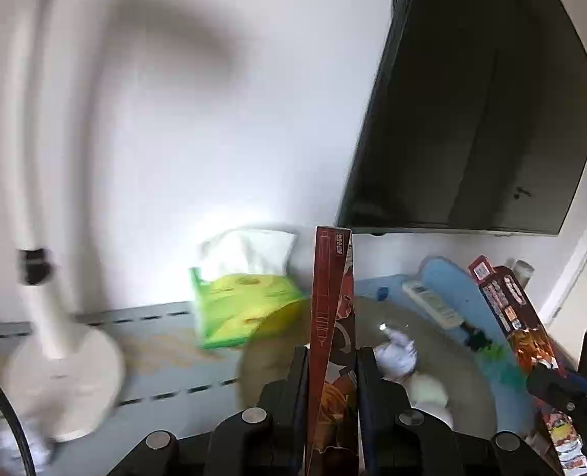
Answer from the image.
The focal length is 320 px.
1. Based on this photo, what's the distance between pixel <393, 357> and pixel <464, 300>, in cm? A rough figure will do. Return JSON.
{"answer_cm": 27}
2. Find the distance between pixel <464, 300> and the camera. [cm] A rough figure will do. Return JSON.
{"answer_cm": 50}
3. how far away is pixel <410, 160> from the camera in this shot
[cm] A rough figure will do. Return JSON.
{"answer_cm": 34}
